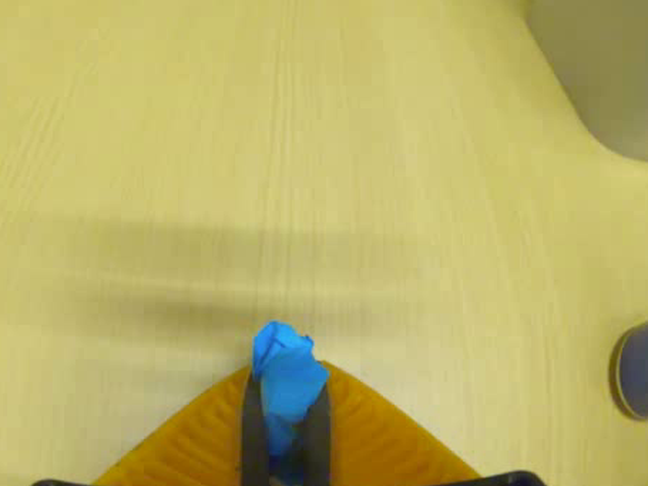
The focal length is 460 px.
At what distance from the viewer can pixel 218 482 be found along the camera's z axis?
7.4 centimetres

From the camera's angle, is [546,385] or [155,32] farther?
[155,32]

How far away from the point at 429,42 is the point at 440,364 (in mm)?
255

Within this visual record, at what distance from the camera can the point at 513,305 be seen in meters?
0.209

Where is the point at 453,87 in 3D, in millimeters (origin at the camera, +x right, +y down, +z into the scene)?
(89, -114, 280)

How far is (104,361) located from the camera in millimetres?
168

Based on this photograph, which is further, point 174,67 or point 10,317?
point 174,67

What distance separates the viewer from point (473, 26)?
0.327 meters

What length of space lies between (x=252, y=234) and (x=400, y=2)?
27.0 cm

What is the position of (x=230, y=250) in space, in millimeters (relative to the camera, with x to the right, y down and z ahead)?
(-42, 4, 201)

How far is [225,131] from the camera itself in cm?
23.2

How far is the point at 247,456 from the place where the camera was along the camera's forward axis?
0.277ft

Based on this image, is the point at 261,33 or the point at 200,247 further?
the point at 261,33

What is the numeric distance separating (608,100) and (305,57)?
0.213m

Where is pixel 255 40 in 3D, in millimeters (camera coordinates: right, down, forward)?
(-44, -152, 273)

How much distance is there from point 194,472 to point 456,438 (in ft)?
0.379

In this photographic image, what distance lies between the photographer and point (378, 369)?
0.605 feet

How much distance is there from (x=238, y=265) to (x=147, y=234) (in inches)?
1.79

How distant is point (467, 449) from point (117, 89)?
0.903 feet

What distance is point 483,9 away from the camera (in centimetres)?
34.5

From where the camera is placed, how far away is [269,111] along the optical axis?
9.60 inches
